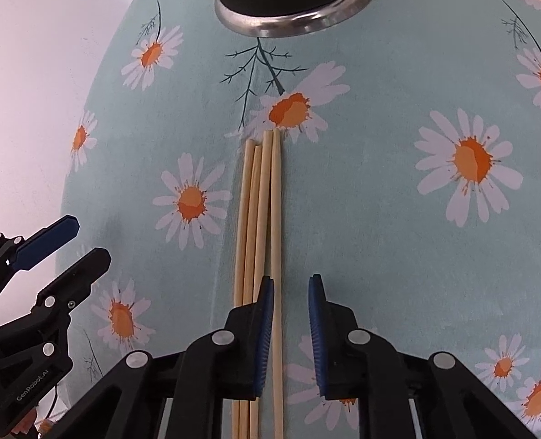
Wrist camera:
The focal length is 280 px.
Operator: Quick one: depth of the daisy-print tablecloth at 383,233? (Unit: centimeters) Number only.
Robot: 12.5
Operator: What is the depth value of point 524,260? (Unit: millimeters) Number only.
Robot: 98
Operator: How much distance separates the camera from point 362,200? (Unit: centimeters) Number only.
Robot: 12.9
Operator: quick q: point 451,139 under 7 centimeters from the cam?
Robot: No.
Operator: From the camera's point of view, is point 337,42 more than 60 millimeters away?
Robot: Yes.
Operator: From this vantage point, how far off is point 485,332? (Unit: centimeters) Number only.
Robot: 10.3
